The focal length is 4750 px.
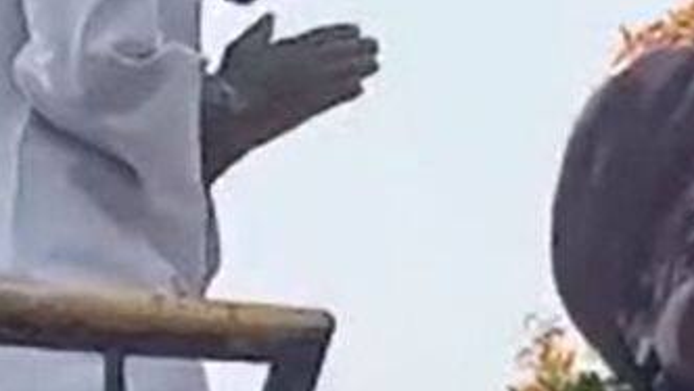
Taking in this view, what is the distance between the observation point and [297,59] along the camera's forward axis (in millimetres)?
6114

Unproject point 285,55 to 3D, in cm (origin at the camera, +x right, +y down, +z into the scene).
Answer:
(-8, -18, 613)

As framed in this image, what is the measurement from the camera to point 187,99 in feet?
19.3

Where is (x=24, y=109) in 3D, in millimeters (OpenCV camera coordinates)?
(-400, -106, 5870)

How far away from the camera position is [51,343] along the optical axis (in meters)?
5.49

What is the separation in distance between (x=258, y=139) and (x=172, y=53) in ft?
0.94

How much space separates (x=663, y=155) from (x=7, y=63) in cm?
86

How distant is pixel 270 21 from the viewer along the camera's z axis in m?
6.14

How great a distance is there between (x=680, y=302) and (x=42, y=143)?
2.86 feet

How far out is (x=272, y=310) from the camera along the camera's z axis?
5.57m

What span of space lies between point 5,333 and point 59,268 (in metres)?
0.33

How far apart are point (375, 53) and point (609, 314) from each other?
27.9 inches

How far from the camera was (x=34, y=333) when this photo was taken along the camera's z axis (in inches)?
216

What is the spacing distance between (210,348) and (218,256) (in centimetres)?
56

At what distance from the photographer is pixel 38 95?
19.1 feet

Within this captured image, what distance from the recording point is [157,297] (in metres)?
5.55

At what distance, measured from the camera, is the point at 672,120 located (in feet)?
18.4

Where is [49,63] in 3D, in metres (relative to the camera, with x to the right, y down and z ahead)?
(-0.36, -0.16, 5.81)
